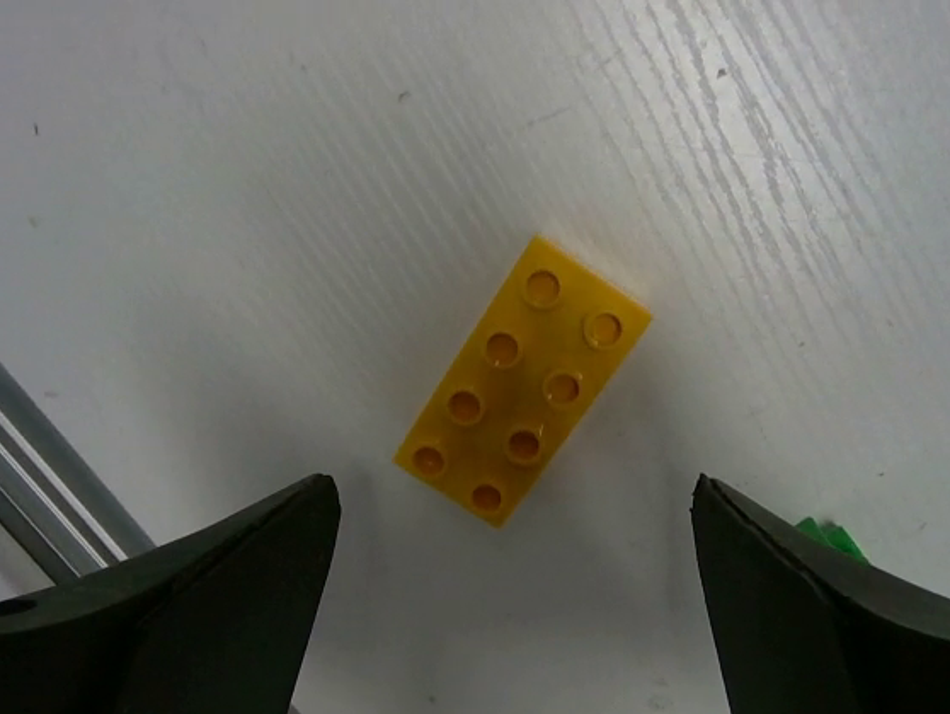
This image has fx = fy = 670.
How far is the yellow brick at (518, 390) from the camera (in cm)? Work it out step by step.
True size ≈ 6.3 cm
Edges: (448, 496), (595, 274)
Size in the image = √((595 − 448)² + (496 − 274)²) = 266 px
Distance = focal length × true size ÷ size in the image = 670 × 6.3 ÷ 266 = 15.9 cm
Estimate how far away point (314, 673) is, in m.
0.206
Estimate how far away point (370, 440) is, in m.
0.180
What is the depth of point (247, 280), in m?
0.170
